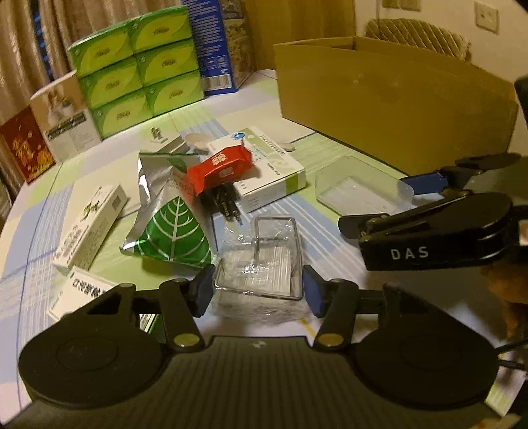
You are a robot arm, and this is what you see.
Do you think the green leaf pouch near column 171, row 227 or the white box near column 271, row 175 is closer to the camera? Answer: the green leaf pouch
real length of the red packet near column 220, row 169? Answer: about 6.6 centimeters
